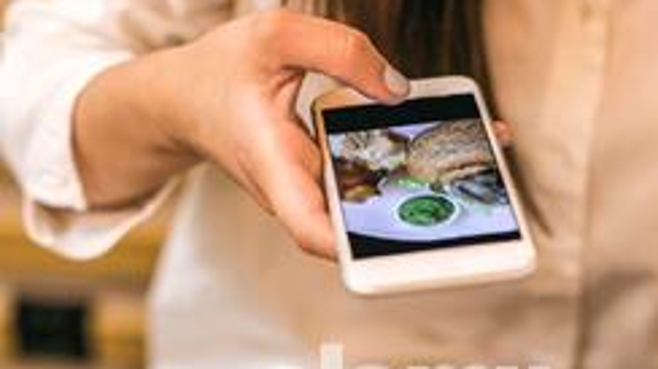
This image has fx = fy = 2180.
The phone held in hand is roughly 0.069m across.
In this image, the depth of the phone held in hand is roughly 0.774m.
